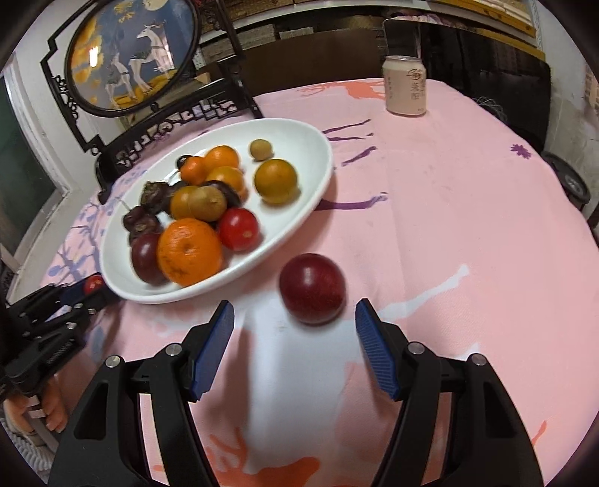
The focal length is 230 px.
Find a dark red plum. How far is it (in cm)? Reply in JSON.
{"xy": [312, 287], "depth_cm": 10.9}
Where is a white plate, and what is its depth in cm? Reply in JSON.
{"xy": [299, 134], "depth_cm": 22.4}
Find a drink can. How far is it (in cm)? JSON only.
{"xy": [406, 84], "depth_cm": 22.9}
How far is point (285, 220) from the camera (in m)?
0.174
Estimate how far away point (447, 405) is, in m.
0.077
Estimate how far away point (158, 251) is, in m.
0.130
